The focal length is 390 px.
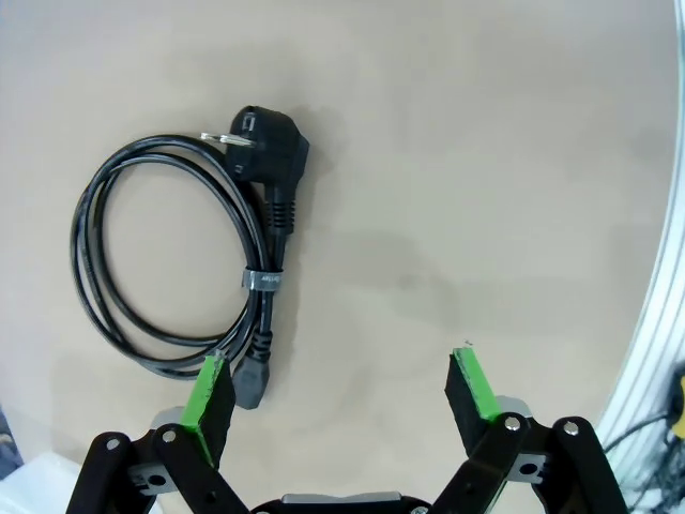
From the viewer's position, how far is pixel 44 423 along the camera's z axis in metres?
0.301

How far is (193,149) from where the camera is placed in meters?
0.202

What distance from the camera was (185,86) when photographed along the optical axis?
0.205 m

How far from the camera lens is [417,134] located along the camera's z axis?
199mm

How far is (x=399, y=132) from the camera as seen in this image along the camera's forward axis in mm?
200

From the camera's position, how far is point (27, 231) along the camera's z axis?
24.3 cm

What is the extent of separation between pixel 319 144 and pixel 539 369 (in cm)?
19.6

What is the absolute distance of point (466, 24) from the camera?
0.589 feet

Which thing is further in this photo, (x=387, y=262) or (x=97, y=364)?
(x=97, y=364)

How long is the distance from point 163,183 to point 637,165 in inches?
11.65

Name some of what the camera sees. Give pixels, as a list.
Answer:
- power cable [261, 214]
- grey tie [261, 282]

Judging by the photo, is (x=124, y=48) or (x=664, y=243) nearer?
(x=124, y=48)

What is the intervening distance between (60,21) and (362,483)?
42.8 cm

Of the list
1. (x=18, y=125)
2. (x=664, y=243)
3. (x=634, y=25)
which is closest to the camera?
(x=634, y=25)

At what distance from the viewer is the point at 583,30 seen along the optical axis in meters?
0.169

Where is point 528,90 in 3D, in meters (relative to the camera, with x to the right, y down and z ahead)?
(0.104, -0.096, 0.185)

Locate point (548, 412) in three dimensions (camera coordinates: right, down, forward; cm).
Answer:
(14.5, 10.5, 23.2)

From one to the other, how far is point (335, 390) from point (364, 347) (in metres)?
0.037
